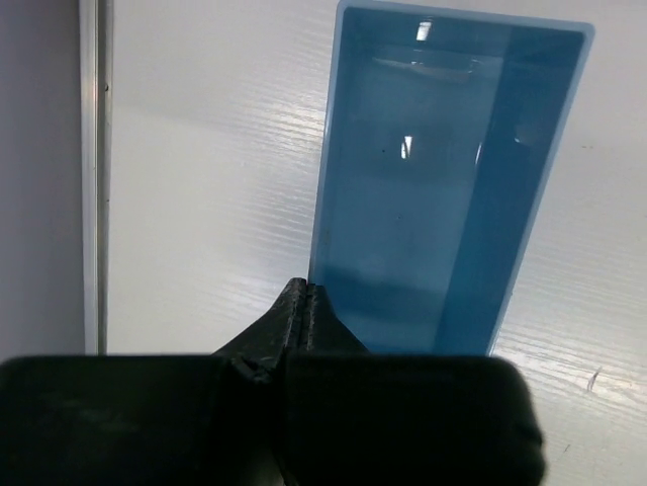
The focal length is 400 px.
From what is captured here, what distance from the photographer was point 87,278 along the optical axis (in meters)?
0.256

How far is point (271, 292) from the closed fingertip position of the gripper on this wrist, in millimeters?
92

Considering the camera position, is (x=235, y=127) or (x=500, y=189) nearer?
(x=500, y=189)

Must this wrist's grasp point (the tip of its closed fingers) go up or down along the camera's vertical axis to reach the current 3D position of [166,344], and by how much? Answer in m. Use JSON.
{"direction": "down", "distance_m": 0.048}

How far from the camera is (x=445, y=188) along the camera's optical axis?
0.659ft

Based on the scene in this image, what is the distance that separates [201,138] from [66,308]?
17.8 centimetres

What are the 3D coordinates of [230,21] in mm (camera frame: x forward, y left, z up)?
(192, 45, 109)

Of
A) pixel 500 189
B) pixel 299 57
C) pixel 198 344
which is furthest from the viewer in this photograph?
pixel 198 344

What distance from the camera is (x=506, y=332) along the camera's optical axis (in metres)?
0.226

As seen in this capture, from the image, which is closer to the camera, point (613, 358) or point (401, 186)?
point (401, 186)

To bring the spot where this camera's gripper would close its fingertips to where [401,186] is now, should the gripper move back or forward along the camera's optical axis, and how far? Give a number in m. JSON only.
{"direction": "forward", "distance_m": 0.054}

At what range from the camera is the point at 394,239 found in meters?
0.212

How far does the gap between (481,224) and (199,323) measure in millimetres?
176

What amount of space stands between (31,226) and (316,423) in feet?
0.923

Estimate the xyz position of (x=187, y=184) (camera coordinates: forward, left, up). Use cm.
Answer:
(22.2, 7.6, 3.5)

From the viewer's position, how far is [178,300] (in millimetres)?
247

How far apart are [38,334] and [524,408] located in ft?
1.061

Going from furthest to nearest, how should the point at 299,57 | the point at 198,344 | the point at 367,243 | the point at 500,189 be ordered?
the point at 198,344 > the point at 367,243 > the point at 299,57 > the point at 500,189

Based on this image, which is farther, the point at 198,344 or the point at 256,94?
the point at 198,344

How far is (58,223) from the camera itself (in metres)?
0.259

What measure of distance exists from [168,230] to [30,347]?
0.450 feet

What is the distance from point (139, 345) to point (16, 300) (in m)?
0.079

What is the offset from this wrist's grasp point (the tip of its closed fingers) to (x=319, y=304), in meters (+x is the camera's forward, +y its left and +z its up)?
(-0.034, -0.005, 0.000)

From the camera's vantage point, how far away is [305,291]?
0.131m

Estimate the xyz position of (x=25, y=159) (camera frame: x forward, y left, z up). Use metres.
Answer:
(0.228, 0.173, 0.051)

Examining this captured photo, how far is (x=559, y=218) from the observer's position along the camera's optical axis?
0.661 ft

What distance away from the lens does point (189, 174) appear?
22.0 centimetres
